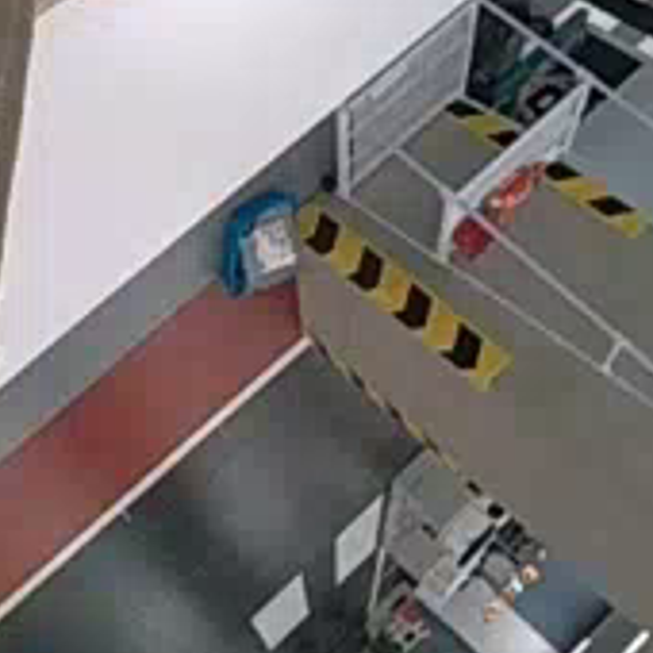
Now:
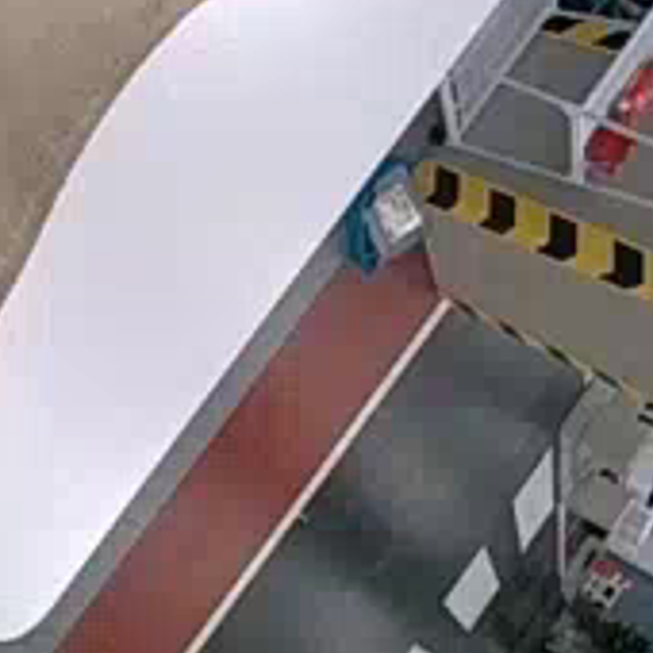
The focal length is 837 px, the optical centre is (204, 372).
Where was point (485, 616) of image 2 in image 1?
[289, 639]
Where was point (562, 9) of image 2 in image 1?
[467, 96]
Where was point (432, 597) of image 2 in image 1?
[241, 612]
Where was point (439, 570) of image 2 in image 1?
[253, 588]
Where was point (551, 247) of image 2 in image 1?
[405, 314]
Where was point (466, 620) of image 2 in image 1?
[270, 639]
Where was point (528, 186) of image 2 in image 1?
[397, 252]
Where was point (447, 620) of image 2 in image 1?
[252, 636]
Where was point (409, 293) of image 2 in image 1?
[272, 324]
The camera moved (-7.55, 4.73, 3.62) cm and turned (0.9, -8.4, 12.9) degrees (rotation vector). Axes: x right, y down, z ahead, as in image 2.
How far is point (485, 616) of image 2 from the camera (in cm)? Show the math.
Match in image 1: (289, 639)
Lens distortion: small
Without the rotation = (289, 639) rotated by (-0.9, 8.4, -12.9) degrees = (477, 621)
Disparity in x = 477 - 485 = -8 px, too small to triangulate
Estimated depth ≈ 836.0 cm
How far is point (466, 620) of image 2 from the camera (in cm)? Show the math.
Match in image 1: (270, 639)
Lens distortion: small
Without the rotation = (270, 639) rotated by (-0.9, 8.4, -12.9) degrees = (458, 625)
Disparity in x = 458 - 466 = -8 px, too small to triangulate
Estimated depth ≈ 755.0 cm
